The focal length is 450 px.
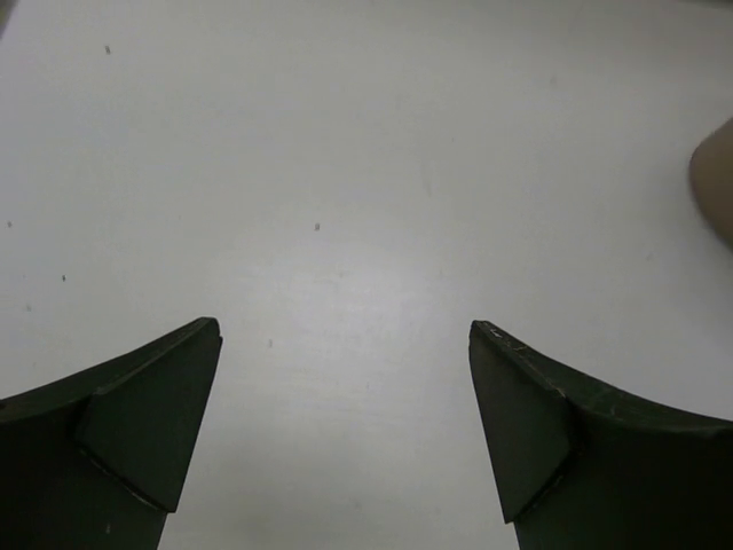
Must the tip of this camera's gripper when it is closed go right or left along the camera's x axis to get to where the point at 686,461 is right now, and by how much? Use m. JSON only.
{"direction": "right", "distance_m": 0.042}

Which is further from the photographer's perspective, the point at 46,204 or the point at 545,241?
the point at 545,241

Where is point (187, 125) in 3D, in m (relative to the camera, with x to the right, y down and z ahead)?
(-0.137, -0.123, 0.358)

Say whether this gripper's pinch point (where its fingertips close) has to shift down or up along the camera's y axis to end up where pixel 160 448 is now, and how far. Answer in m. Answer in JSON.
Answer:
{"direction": "down", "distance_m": 0.025}

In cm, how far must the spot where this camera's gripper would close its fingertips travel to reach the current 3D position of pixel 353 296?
18.5

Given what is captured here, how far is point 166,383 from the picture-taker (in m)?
0.112

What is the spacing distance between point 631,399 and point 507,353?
0.032 metres

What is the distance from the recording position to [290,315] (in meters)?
0.323

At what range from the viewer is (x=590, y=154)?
0.406 m

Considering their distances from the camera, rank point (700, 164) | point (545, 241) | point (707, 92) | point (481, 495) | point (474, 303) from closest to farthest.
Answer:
1. point (481, 495)
2. point (474, 303)
3. point (545, 241)
4. point (700, 164)
5. point (707, 92)

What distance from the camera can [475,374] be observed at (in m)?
0.142

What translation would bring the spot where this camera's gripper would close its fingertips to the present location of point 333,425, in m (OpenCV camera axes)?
(-0.011, 0.082, 0.155)

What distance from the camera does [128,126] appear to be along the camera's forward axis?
1.152 feet

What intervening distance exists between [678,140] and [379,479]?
41.6cm

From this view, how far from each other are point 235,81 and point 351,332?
23.3 centimetres

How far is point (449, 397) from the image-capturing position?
0.321 m

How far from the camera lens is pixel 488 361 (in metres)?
0.127

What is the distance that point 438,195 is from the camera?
37.1 cm

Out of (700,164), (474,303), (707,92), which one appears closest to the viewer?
(474,303)

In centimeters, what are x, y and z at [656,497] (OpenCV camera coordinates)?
(3.9, 2.8, 5.7)

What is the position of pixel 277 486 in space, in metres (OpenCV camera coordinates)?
(-0.052, 0.133, 0.288)

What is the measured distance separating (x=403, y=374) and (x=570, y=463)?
0.811 feet

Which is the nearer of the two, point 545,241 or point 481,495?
point 481,495

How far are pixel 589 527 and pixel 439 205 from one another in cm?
31.2

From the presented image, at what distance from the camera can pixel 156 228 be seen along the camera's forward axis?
0.329 meters

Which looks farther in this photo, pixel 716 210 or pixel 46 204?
pixel 716 210
